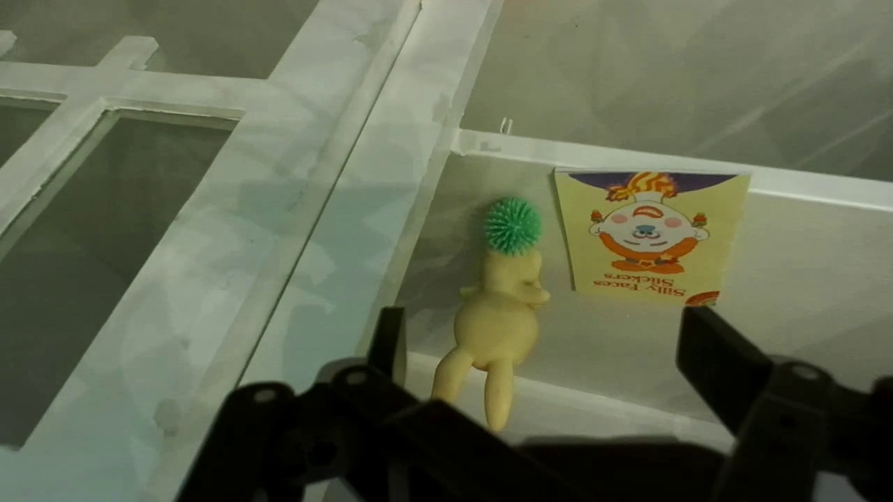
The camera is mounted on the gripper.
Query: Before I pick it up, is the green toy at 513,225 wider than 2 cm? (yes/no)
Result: yes
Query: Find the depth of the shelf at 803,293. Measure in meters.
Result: 0.341 m
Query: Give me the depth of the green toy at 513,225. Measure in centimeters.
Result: 33.3 cm
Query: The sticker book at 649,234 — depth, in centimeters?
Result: 33.6 cm
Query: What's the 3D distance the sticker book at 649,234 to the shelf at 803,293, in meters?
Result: 0.112 m
